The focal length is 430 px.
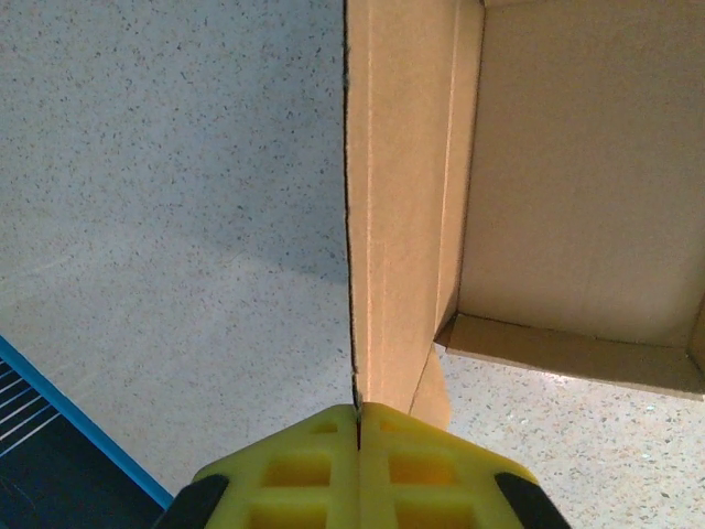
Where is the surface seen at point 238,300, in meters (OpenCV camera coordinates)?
(-0.102, 0.028, 0.382)

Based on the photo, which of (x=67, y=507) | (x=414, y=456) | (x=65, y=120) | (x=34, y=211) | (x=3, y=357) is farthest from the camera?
(x=3, y=357)

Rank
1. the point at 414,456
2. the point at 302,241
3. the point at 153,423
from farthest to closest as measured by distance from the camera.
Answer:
1. the point at 153,423
2. the point at 302,241
3. the point at 414,456

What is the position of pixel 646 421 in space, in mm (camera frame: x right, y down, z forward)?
(196, 102, 286)

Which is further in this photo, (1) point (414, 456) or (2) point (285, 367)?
(2) point (285, 367)

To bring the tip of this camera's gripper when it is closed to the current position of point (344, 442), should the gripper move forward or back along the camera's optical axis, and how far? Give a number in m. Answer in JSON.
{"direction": "back", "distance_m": 0.020}

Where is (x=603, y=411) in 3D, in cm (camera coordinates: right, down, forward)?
(17.2, 9.8, 29.5)

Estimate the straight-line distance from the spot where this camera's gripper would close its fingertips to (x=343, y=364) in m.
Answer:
0.277

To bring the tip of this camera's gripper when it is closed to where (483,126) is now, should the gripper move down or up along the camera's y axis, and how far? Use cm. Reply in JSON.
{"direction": "up", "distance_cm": 11.6}

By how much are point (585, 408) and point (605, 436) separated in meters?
0.027

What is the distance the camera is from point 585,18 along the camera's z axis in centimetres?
21.0

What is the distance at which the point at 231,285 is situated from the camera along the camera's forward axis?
1.241 feet

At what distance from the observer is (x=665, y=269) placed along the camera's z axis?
24.0cm

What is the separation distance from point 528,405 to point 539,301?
9.0 centimetres

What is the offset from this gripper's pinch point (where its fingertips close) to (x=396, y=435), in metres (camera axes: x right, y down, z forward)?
(0.006, -0.005, -0.017)

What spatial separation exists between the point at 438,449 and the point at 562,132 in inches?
8.47

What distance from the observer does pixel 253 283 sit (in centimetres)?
36.8

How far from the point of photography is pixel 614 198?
235mm

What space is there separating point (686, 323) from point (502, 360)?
106mm

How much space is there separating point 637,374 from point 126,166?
40.8 centimetres

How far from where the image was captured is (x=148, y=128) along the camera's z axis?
345 millimetres

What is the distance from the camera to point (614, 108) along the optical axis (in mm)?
219

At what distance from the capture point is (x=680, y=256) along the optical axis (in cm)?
23.5

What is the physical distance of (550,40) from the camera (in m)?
0.218

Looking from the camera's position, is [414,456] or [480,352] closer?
[414,456]

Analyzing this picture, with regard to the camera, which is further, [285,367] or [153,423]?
[153,423]

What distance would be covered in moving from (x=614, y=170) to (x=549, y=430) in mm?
193
